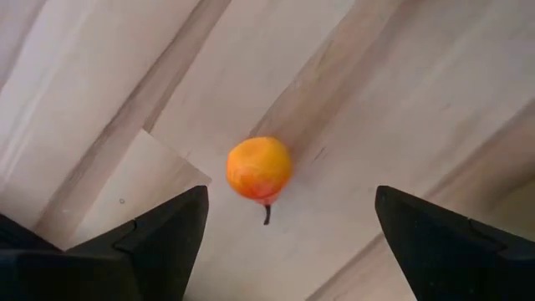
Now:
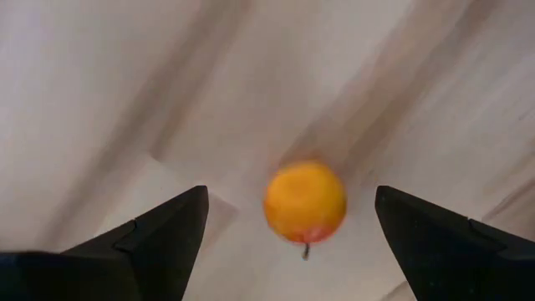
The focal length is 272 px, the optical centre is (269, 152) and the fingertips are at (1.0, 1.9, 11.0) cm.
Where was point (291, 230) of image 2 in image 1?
[247, 189]
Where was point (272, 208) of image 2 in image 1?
[231, 169]
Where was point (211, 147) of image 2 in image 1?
[192, 123]
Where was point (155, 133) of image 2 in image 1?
[149, 110]
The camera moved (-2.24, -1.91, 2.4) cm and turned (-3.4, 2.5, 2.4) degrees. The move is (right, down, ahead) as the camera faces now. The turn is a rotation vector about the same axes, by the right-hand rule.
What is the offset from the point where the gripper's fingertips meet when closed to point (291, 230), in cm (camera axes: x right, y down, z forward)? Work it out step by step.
Same point in image 1: (247, 189)
Lens distortion: small
Without the rotation = (247, 189) rotated by (3.4, -2.5, -2.4) degrees = (236, 174)
Parallax in y = 174 − 230 = -56 px
Pixels from centre = 174 − 152 = 22 px
Depth = (focal length × move down − pixels from centre × move ahead) ÷ parallax = (272 × (-1.91) − 22 × 2.4) ÷ (-56) = (-519.52 − 52.8) ÷ (-56) = -572.32 ÷ (-56) = 10.2 cm
Right of the camera = (x − centre x) × depth ÷ focal length = (291 − 269) × 10.2 ÷ 272 = 0.8 cm
Down from the camera = (y − centre y) × depth ÷ focal length = (230 − 152) × 10.2 ÷ 272 = 2.9 cm
Offset = (right, down, depth) − fingertips = (0.8, 2.9, 10.2) − (1.0, 1.9, 11.0) = (-0.2, 1.0, -0.8) cm
Would the fingertips close on that exact spot? yes
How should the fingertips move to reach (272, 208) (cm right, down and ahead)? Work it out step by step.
Same point in image 1: (231, 169)
Lens distortion: small
Without the rotation = (231, 169) rotated by (3.4, -2.5, -2.4) degrees = (219, 155)
Parallax in x = 219 − 272 = -53 px
Pixels from centre = 219 − 269 = -50 px
Depth = (focal length × move right − pixels from centre × move ahead) ÷ parallax = (272 × (-2.24) − (-50) × 2.4) ÷ (-53) = (-609.28 − (-120)) ÷ (-53) = -489.28 ÷ (-53) = 9.2 cm
Right of the camera = (x − centre x) × depth ÷ focal length = (272 − 269) × 9.2 ÷ 272 = 0.1 cm
Down from the camera = (y − centre y) × depth ÷ focal length = (208 − 152) × 9.2 ÷ 272 = 1.9 cm
Offset = (right, down, depth) − fingertips = (0.1, 1.9, 9.2) − (1.0, 1.9, 11.0) = (-0.9, 0.0, -1.8) cm
Would the fingertips close on that exact spot? yes
